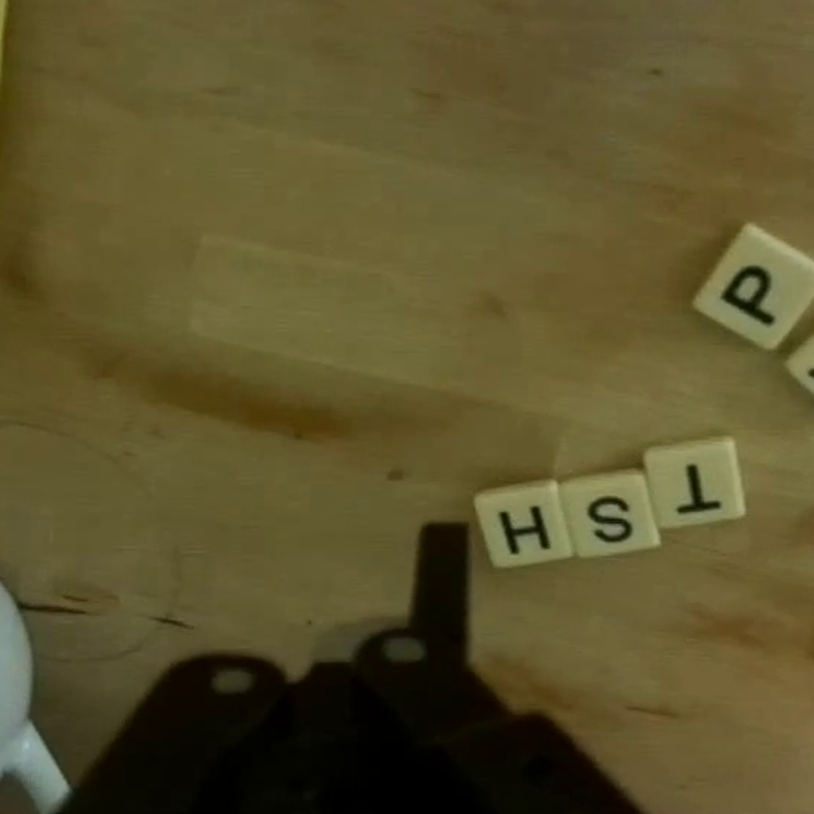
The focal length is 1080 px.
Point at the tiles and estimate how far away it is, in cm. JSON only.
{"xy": [612, 515], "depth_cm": 23.3}
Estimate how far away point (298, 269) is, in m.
0.22
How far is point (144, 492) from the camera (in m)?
0.25
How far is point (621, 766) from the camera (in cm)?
27.3
